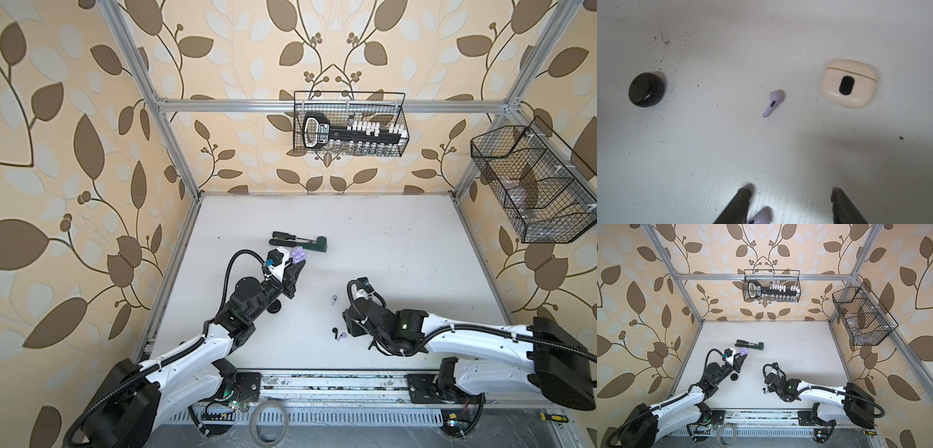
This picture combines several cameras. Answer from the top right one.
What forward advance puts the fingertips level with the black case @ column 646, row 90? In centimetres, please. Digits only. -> 14.6
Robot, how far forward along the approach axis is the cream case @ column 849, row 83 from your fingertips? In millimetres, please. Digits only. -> 89
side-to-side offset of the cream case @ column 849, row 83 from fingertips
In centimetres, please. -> 6.0 to the right
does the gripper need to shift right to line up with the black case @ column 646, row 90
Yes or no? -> No.
